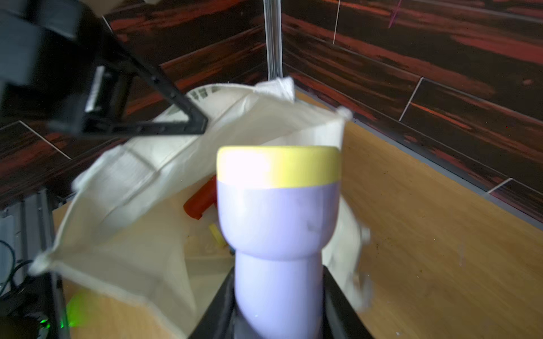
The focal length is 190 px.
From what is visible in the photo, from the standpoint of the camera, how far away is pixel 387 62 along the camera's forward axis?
1.406 ft

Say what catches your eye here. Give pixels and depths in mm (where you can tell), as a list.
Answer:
- red flashlight [203,199]
- lavender flashlight [278,220]: 63 mm

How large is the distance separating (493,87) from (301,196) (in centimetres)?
48.2

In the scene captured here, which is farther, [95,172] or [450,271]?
[450,271]

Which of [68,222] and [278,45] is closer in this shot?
[68,222]

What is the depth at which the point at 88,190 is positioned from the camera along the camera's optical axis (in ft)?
0.470

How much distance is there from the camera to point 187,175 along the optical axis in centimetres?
19.3

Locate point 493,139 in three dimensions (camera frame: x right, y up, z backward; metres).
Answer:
(0.430, 0.053, -0.367)

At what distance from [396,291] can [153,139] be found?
39.6 cm

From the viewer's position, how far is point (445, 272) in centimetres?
32.0

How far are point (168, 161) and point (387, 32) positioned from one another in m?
0.478

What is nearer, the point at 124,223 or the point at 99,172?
the point at 99,172

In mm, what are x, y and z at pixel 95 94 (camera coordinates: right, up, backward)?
(-109, 43, -117)

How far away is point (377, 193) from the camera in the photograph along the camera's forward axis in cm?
40.8

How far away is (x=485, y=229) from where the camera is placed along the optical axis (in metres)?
0.355

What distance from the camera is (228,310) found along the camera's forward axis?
74mm

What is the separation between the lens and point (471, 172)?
0.419 metres

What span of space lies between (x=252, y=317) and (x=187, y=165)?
0.145 meters
